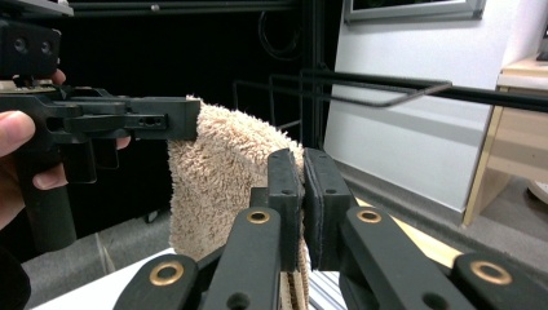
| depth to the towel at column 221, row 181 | 0.6 ft |
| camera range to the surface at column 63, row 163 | 0.6 ft |
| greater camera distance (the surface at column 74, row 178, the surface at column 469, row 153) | the surface at column 469, row 153 |
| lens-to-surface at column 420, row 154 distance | 4.6 ft |
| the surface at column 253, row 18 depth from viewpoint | 4.3 ft |
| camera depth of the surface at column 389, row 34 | 4.4 ft |
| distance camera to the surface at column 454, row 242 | 4.1 ft |
